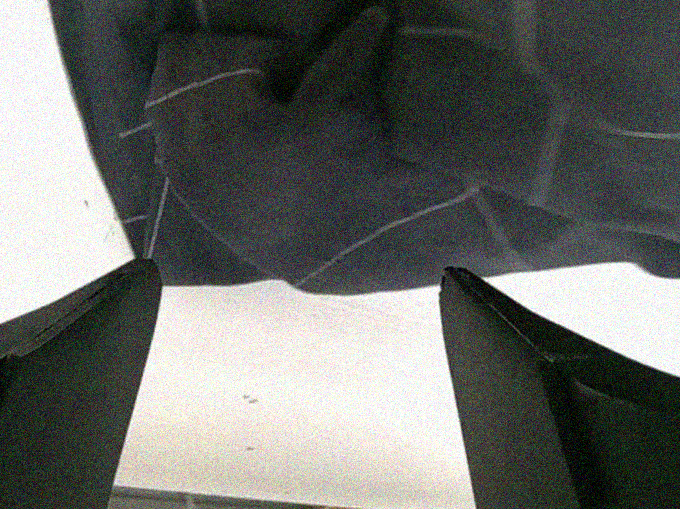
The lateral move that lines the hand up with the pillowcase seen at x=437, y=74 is four centimetres to the right.
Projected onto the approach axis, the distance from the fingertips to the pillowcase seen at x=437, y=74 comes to five centimetres.
